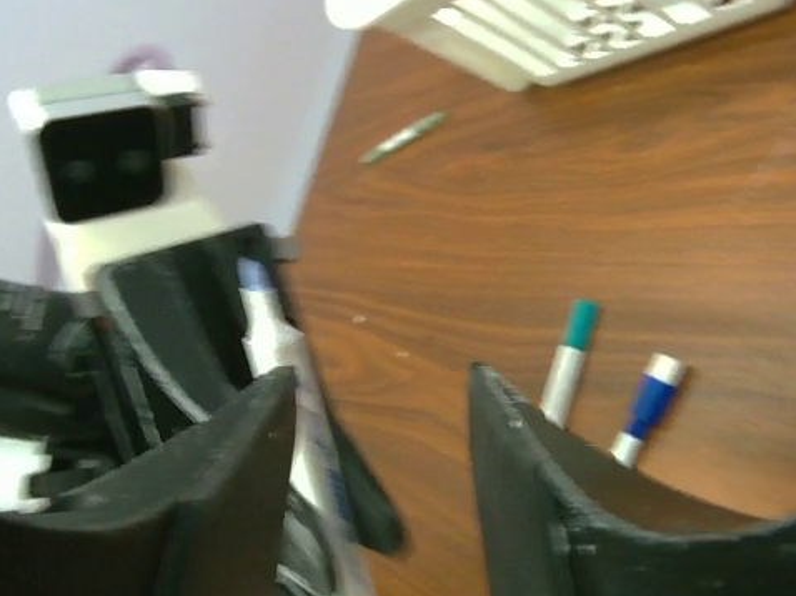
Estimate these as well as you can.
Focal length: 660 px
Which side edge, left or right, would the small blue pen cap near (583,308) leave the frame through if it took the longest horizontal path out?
left
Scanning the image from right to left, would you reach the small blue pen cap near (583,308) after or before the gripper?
before
